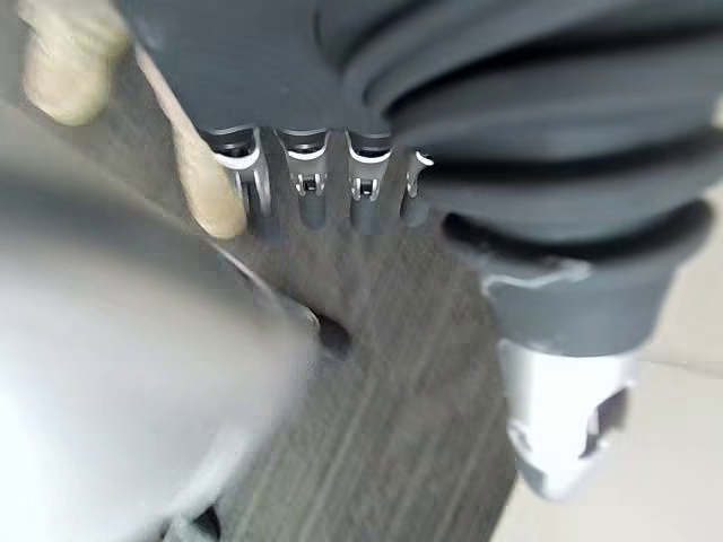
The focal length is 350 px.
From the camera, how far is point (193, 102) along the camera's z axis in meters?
0.077

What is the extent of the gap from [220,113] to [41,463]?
0.278 ft

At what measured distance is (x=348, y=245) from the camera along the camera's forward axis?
0.616 metres

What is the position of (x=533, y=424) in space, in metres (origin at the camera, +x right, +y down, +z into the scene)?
(0.034, 0.027, 0.073)

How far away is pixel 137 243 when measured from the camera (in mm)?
95

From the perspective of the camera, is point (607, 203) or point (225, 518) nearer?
point (607, 203)

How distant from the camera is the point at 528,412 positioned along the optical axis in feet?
0.240

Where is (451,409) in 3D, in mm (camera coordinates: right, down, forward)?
(150, 213, 644)

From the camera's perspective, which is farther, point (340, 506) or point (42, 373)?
point (340, 506)

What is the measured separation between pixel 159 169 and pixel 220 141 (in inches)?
23.29

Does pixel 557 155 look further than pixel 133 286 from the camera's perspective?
No

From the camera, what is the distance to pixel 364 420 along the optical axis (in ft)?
2.071

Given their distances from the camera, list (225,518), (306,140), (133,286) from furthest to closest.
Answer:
(225,518) → (306,140) → (133,286)

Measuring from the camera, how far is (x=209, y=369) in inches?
4.20

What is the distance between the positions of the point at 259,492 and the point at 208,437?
610 millimetres

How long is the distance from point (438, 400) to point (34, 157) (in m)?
0.634

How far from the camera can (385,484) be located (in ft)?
2.098

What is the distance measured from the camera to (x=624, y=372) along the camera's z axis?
0.063 metres

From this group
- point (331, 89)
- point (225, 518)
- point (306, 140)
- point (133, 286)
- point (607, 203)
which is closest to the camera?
point (607, 203)

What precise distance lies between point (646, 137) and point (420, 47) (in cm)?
2.9

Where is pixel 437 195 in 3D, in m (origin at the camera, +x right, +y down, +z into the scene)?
(0.012, -0.017, 0.060)

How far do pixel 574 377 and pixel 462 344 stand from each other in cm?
59.7

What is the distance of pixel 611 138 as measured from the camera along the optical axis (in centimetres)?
4.1
